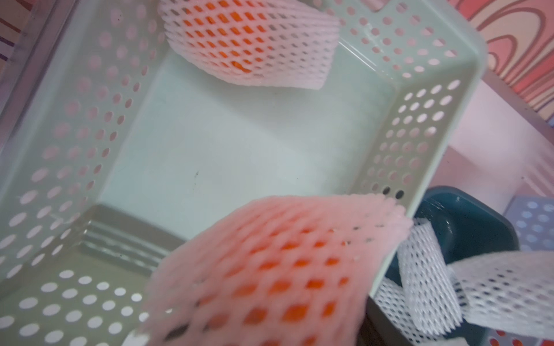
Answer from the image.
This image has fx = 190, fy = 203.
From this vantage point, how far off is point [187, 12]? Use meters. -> 0.134 m.
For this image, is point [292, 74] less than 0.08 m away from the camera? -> Nope.
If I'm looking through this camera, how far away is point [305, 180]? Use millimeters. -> 222 mm.
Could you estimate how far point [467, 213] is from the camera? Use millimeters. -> 227 mm.
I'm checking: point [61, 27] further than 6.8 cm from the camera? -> Yep.
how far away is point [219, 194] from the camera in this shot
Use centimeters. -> 20.5 cm.
